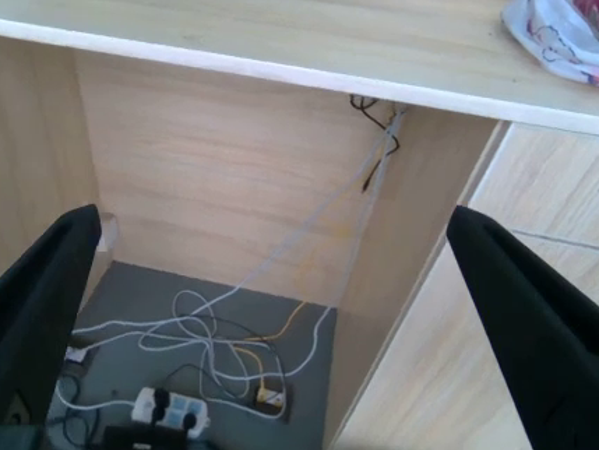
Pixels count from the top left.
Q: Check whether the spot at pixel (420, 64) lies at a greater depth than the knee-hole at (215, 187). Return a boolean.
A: False
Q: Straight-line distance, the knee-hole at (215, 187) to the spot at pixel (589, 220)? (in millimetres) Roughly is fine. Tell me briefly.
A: Roughly 824 millimetres.
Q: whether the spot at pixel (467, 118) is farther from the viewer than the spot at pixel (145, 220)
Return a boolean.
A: False
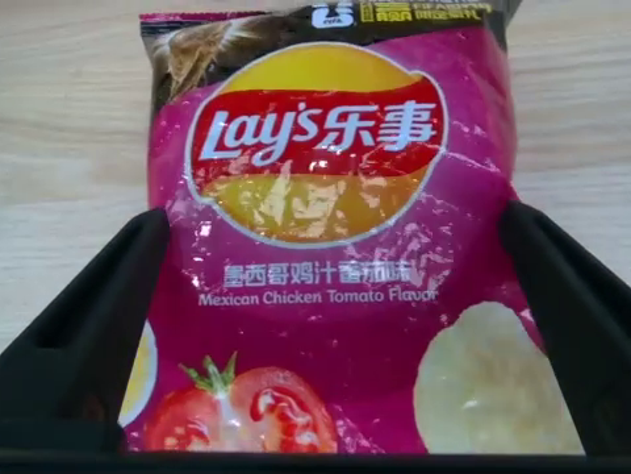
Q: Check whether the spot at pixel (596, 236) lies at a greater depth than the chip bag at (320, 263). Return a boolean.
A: True
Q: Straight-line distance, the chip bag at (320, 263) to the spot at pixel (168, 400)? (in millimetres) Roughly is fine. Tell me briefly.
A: Roughly 62 millimetres.
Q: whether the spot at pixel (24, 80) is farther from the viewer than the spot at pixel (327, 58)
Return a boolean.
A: True
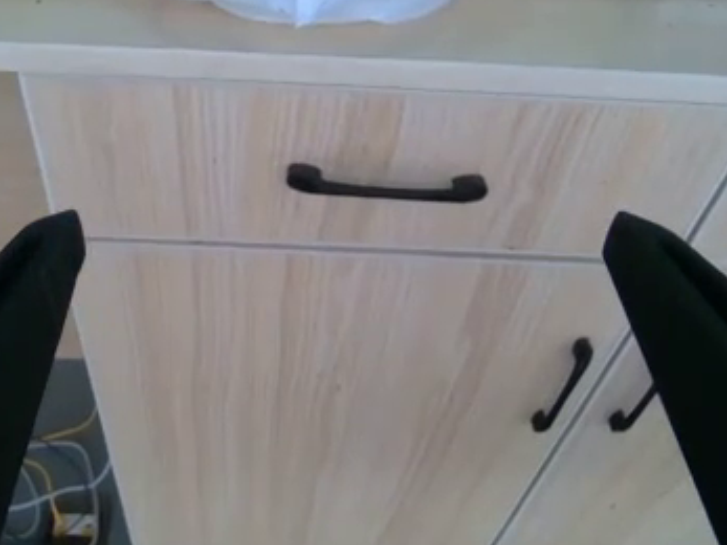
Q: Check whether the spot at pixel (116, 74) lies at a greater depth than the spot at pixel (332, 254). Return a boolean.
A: False
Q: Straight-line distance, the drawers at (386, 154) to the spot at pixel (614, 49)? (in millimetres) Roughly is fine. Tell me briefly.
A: Roughly 152 millimetres.
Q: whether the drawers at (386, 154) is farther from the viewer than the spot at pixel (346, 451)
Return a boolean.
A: False
